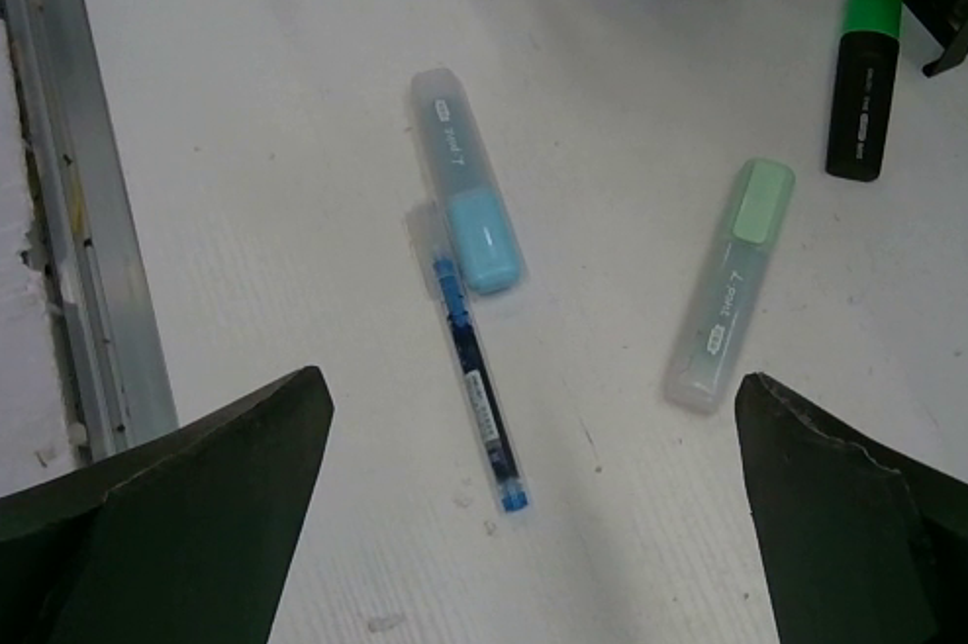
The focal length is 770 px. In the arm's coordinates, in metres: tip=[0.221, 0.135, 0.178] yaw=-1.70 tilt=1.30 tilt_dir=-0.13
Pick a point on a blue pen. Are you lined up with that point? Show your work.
Blue pen: at (473, 365)
Spot straight below the gripper: (548, 517)
Gap right in the image ≈ -0.031 m
Gap up in the image ≈ 0.061 m
Image right, in the arm's axes = (cos(yaw), sin(yaw)) = (cos(-1.70), sin(-1.70)) = (-0.129, -0.992)
Image up, in the arm's axes = (-sin(yaw), cos(yaw)) = (0.992, -0.129)
Move = gap right × image right + gap up × image up = -0.031 × (-0.129, -0.992) + 0.061 × (0.992, -0.129) = (0.065, 0.023) m
New position = tip + move = (0.221, 0.135) + (0.065, 0.023) = (0.286, 0.158) m
Length of the move = √(0.065² + 0.023²) = 0.069 m
Lined up (within 0.02 m)? 0.069 ≥ 0.02, so no
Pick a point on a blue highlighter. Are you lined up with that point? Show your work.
Blue highlighter: at (469, 196)
Spot straight below the gripper: (548, 517)
Gap right in the image ≈ -0.036 m
Gap up in the image ≈ 0.134 m
Image right, in the arm's axes = (cos(yaw), sin(yaw)) = (cos(-1.70), sin(-1.70)) = (-0.129, -0.992)
Image up, in the arm's axes = (-sin(yaw), cos(yaw)) = (0.992, -0.129)
Move = gap right × image right + gap up × image up = -0.036 × (-0.129, -0.992) + 0.134 × (0.992, -0.129) = (0.138, 0.018) m
New position = tip + move = (0.221, 0.135) + (0.138, 0.018) = (0.359, 0.153) m
Length of the move = √(0.138² + 0.018²) = 0.139 m
Lined up (within 0.02 m)? 0.139 ≥ 0.02, so no
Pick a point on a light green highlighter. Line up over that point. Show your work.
Light green highlighter: at (700, 372)
Spot straight below the gripper: (548, 517)
Gap right in the image ≈ 0.062 m
Gap up in the image ≈ 0.056 m
Image right, in the arm's axes = (cos(yaw), sin(yaw)) = (cos(-1.70), sin(-1.70)) = (-0.129, -0.992)
Image up, in the arm's axes = (-sin(yaw), cos(yaw)) = (0.992, -0.129)
Move = gap right × image right + gap up × image up = 0.062 × (-0.129, -0.992) + 0.056 × (0.992, -0.129) = (0.048, -0.069) m
New position = tip + move = (0.221, 0.135) + (0.048, -0.069) = (0.269, 0.066) m
Length of the move = √(0.048² + (-0.069)²) = 0.084 m
Lined up before the move (within 0.02 m)? 0.084 ≥ 0.02, so no
